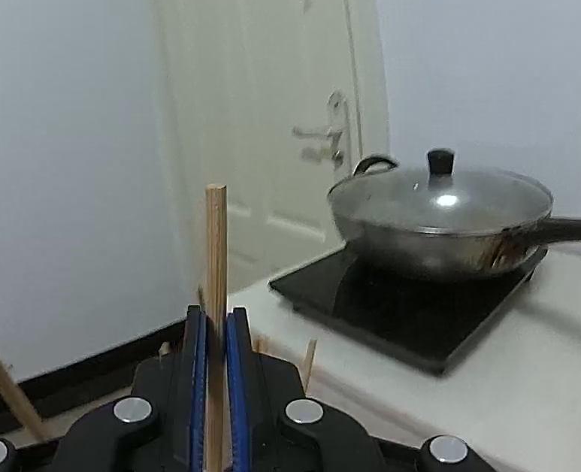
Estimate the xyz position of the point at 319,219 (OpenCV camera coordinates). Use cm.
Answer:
(7.4, -4.0, 117.1)

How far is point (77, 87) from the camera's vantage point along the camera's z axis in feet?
4.563

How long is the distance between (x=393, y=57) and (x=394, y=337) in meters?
0.596

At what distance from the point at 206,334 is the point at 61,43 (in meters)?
1.553

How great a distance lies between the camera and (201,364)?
0.310 feet

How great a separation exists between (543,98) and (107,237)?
1.436m

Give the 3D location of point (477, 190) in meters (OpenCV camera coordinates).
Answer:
(0.265, -0.059, 0.615)

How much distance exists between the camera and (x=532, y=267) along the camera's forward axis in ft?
1.948

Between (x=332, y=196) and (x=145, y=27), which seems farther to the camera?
(x=145, y=27)

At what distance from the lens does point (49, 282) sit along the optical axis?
4.838 feet

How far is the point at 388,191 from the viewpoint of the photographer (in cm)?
64.3

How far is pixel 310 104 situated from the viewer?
107.5 centimetres

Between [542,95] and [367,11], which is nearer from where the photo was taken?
[542,95]

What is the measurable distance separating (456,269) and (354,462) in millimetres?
473

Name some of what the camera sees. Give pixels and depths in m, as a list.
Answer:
- thinner chopstick [216, 242]: 0.137 m

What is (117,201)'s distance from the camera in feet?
5.180

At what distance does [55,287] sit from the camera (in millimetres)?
1493

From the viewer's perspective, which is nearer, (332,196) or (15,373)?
(332,196)
